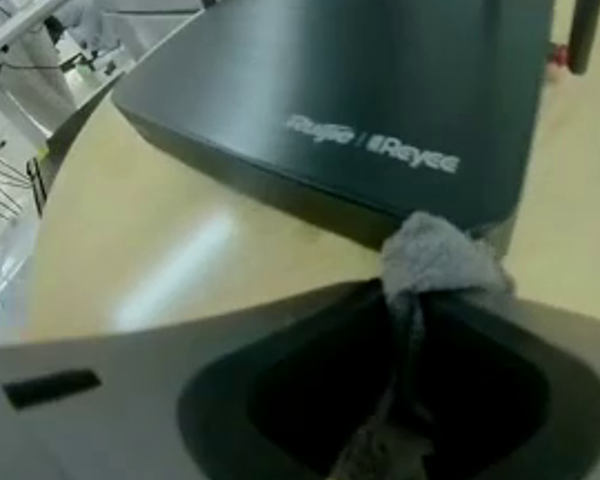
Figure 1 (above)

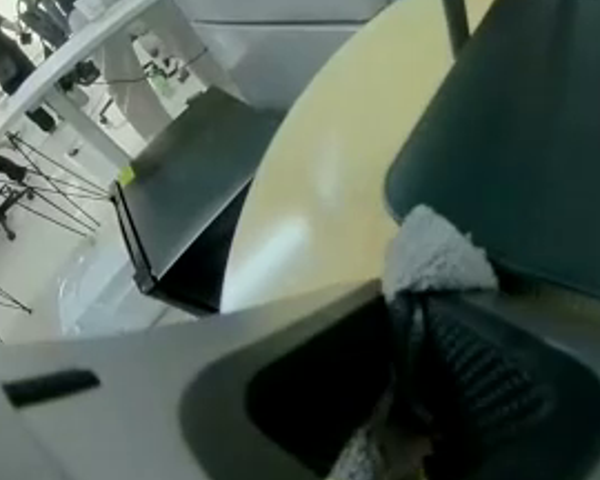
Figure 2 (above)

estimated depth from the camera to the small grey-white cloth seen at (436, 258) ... 9.8 cm.
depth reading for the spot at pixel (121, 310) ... 116.3 cm.
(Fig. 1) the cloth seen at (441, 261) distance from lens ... 9.8 cm.
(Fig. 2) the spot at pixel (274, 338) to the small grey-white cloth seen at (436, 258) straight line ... 5.1 cm.
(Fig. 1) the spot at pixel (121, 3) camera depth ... 58.4 cm.
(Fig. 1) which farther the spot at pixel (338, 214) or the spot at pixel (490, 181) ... The spot at pixel (338, 214).
